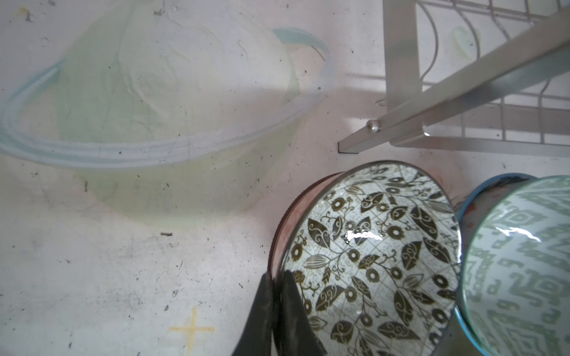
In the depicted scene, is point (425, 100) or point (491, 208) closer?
point (425, 100)

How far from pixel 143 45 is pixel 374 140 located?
203mm

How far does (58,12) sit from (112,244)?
0.603ft

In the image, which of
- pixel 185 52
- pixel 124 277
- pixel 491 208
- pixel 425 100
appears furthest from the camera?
pixel 185 52

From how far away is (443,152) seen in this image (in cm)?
20.0

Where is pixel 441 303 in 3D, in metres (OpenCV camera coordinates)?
(0.102, 0.076, 0.124)

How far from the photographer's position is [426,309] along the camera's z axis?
12.7 cm

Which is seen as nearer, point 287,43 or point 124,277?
point 124,277

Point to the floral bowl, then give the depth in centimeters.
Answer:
(370, 255), 14.7 centimeters

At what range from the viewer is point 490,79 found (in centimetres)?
6.9

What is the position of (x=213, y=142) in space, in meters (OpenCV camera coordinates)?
(-0.055, -0.024, 0.171)

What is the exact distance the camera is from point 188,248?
0.530 feet

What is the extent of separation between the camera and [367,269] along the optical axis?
0.480 ft

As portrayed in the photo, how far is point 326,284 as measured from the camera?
0.141 m

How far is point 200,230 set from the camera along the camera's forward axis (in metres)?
0.164

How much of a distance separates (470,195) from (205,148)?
7.99 inches

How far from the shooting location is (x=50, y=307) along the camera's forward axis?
0.478ft

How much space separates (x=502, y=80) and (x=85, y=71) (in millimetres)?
257
